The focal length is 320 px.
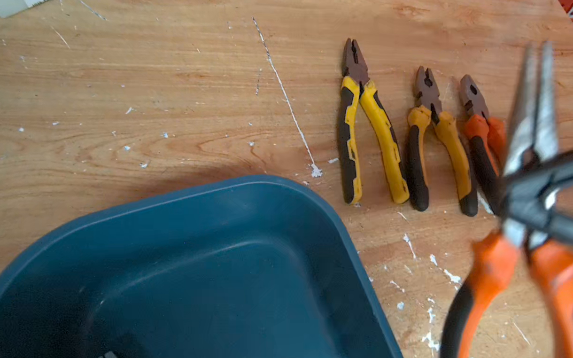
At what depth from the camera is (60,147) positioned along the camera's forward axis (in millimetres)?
248

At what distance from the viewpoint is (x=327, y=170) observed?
0.275 meters

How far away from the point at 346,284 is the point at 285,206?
0.059 meters

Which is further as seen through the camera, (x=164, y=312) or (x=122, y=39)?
(x=122, y=39)

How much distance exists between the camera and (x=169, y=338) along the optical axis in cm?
19.8

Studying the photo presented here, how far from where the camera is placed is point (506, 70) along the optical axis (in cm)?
39.8

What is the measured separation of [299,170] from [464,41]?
1.042 feet

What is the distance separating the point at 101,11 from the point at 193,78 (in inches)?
3.76

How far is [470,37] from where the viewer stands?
0.416 meters

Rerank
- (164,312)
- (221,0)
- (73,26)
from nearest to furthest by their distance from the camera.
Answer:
(164,312), (73,26), (221,0)

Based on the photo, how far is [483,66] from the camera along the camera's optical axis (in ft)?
1.282

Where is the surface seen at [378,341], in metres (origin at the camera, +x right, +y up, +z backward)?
(0.050, -0.082, -0.159)

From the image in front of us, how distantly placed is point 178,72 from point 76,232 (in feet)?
0.572

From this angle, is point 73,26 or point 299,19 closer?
point 73,26

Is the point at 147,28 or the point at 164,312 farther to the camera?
the point at 147,28

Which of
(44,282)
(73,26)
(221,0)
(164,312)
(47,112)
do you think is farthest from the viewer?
(221,0)

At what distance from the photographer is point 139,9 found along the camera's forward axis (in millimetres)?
322

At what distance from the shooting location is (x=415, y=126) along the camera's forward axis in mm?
297

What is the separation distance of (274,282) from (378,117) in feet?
0.565

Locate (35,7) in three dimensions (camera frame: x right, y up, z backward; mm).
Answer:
(-197, 127, -300)

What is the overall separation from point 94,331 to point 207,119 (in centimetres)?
15.9

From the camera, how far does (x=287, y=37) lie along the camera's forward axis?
0.343m

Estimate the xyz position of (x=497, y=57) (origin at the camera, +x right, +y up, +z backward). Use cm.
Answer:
(29.3, 15.9, -40.8)
